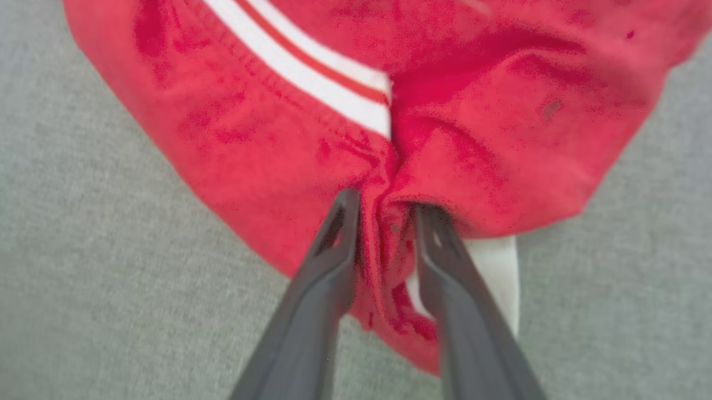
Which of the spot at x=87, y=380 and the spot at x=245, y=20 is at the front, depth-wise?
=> The spot at x=245, y=20
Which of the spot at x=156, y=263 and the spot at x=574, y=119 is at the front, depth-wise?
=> The spot at x=574, y=119
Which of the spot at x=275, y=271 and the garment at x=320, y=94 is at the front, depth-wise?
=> The garment at x=320, y=94
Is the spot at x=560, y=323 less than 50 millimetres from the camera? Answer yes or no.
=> No
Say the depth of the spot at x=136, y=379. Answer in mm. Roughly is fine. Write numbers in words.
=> One hundred thirty-six millimetres
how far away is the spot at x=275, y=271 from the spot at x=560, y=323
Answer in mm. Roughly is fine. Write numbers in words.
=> Ninety-eight millimetres
